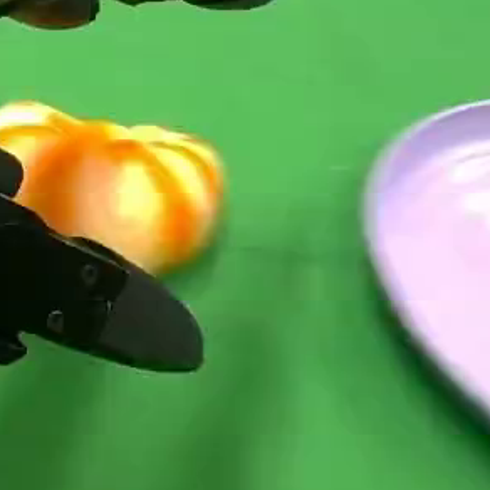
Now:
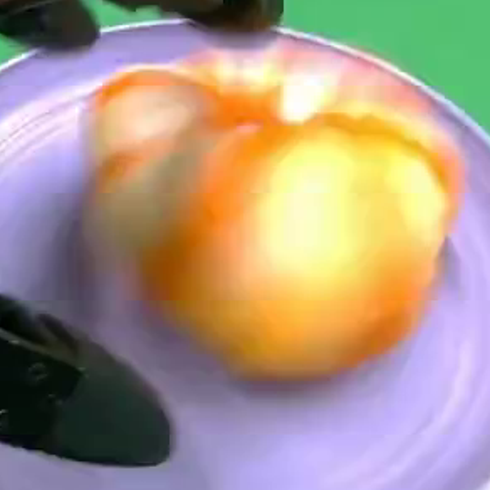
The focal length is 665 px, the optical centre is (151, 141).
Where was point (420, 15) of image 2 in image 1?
out of view
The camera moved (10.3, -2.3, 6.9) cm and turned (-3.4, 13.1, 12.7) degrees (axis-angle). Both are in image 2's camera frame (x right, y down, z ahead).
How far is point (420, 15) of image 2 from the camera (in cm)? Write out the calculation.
Same point in image 1: out of view, so can't triangulate
Depth ≈ 32.8 cm
